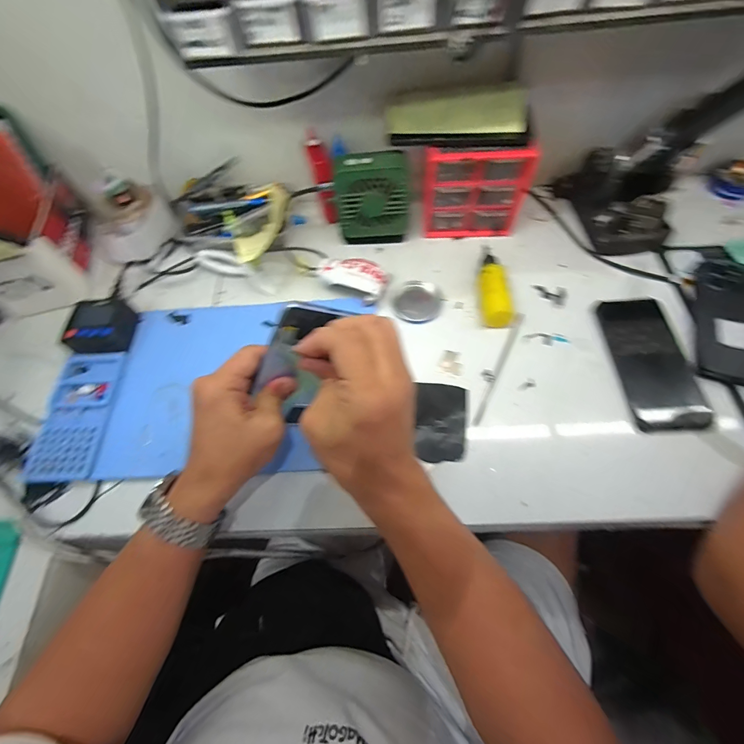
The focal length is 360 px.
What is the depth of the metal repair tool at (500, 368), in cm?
42.3
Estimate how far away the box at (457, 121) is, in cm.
42.6
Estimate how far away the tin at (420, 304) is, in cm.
46.7
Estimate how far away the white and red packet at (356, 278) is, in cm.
47.3
